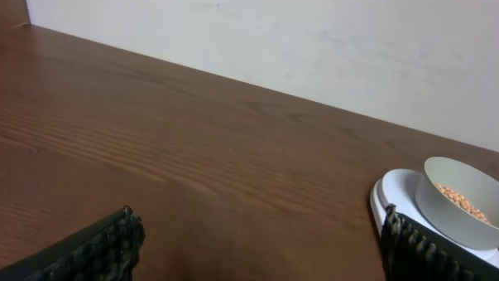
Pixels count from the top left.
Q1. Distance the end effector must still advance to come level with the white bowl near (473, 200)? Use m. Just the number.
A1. 0.203

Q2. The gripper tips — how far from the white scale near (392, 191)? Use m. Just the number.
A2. 0.294

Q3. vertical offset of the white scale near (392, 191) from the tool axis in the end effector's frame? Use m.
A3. down by 0.142

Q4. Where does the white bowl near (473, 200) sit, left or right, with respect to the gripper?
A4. right

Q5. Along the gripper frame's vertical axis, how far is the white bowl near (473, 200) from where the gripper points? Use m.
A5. down by 0.160

